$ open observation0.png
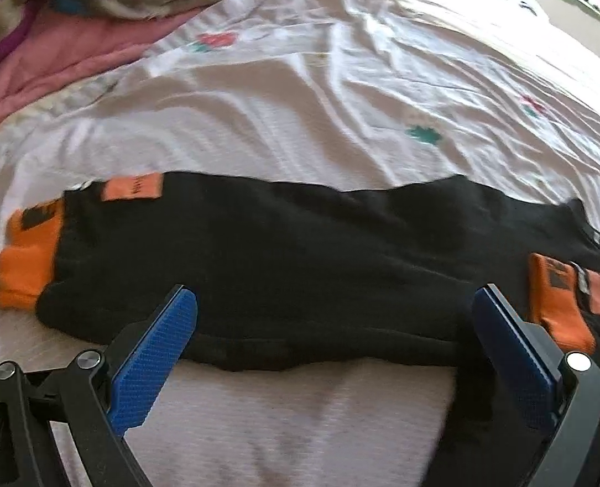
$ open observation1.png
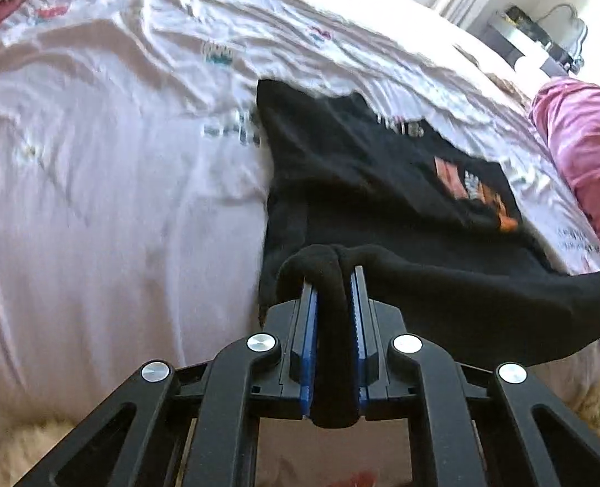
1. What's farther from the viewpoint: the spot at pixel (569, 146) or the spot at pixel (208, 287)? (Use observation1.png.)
The spot at pixel (569, 146).
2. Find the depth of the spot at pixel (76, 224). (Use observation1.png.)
19.6 centimeters.
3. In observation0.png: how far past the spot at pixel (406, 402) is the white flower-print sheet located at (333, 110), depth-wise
13.4 centimeters.
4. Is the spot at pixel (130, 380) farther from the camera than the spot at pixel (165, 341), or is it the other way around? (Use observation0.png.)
The spot at pixel (165, 341).
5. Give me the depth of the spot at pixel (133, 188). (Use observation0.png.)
21.1 centimeters.
